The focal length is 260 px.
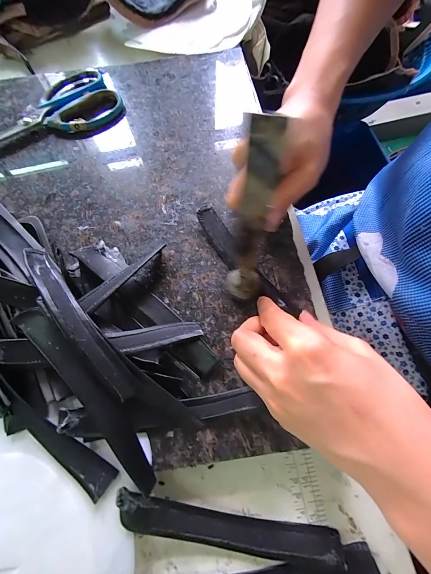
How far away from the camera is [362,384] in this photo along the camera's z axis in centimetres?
14.1

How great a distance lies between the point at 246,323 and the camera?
0.713ft

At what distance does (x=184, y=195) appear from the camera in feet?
0.952

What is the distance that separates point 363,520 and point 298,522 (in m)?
0.050

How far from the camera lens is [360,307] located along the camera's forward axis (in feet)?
1.032

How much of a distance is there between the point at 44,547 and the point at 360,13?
0.480 m

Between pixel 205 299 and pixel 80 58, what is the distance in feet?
1.600

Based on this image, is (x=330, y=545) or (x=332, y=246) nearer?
(x=330, y=545)

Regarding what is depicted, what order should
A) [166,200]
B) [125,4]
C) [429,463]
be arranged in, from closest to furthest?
[429,463] < [166,200] < [125,4]

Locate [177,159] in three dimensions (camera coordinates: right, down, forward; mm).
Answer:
(-45, -151, 307)

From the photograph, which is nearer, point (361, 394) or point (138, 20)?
point (361, 394)

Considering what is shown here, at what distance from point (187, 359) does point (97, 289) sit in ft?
0.328

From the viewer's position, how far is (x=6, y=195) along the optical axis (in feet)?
0.984

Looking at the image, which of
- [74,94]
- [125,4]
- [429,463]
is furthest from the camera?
[125,4]

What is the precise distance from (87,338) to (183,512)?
0.150 metres

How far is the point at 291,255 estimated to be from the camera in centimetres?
26.4

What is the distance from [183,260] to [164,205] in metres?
0.071

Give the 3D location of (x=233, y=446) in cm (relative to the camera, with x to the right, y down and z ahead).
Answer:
(1.4, 12.4, 20.7)

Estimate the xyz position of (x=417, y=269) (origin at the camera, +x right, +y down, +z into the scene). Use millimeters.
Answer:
(202, -17, 264)

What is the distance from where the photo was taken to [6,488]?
0.652 feet

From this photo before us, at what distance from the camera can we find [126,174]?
306mm

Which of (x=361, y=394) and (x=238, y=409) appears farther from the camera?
(x=238, y=409)

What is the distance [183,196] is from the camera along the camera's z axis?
0.951 feet
